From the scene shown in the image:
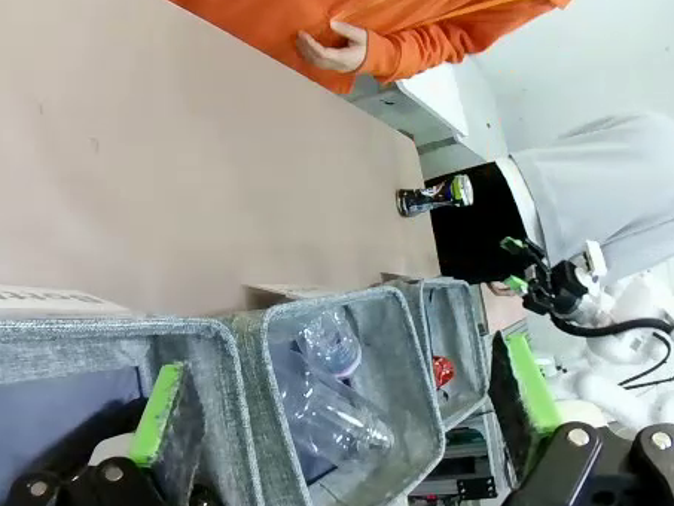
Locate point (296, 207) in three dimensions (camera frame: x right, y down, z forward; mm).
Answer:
(-50, -56, 665)

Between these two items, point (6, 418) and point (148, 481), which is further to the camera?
point (6, 418)

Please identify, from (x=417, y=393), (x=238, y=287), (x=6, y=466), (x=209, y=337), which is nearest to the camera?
(x=6, y=466)

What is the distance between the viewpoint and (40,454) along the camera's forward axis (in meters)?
0.31

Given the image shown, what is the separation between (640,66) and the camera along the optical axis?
3386 mm

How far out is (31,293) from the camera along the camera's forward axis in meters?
0.31

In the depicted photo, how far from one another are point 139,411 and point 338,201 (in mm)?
453

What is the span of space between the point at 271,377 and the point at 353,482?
9.63 inches

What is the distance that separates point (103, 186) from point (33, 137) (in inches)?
2.89

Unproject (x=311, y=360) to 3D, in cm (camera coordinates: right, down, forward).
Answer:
(-2.9, 12.5, 61.6)

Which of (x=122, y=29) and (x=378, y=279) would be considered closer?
(x=122, y=29)

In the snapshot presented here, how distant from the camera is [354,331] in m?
0.68

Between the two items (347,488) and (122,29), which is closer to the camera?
(122,29)

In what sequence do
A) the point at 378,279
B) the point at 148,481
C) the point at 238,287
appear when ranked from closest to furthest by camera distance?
the point at 148,481 < the point at 238,287 < the point at 378,279

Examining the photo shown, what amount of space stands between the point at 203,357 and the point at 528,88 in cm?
396.2

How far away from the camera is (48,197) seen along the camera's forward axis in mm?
359

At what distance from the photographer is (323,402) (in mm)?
618

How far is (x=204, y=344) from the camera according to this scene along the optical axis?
395 mm

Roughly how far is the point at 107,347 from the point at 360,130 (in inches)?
24.67

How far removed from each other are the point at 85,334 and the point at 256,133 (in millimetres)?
373

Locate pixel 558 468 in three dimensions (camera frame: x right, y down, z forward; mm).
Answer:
(40, 39, 87)

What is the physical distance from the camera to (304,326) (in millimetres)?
601

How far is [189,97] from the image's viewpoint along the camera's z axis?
52.2cm
